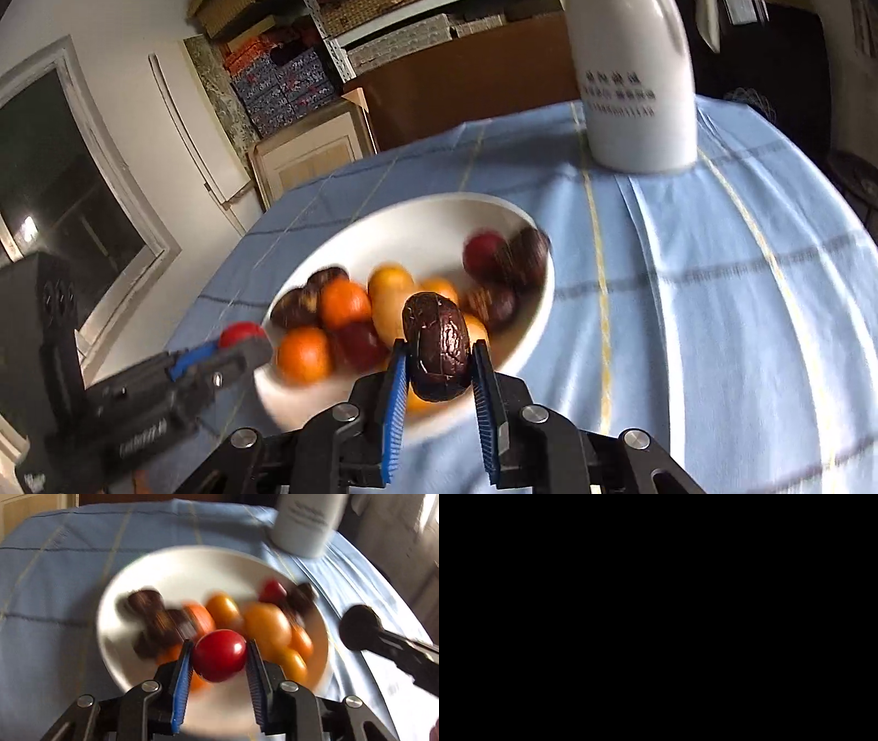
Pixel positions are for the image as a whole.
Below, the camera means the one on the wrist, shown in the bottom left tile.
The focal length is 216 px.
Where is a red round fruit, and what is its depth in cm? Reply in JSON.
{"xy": [220, 660], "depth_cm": 10.7}
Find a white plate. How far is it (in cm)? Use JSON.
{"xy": [194, 569], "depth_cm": 30.3}
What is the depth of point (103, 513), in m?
0.436
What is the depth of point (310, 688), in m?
0.177
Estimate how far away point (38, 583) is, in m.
0.240
